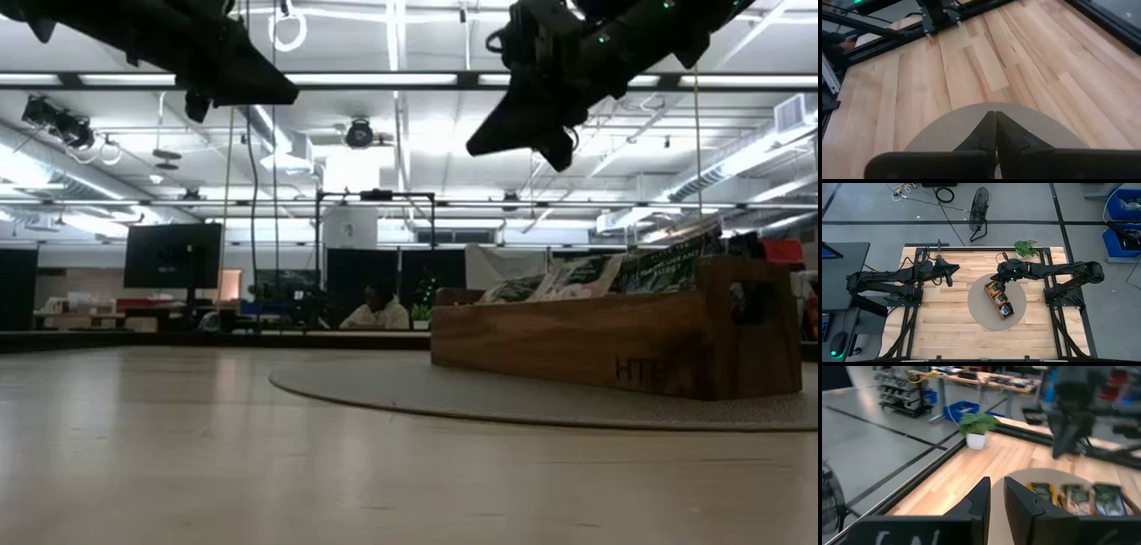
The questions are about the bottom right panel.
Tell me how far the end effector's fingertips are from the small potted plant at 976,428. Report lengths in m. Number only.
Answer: 0.445
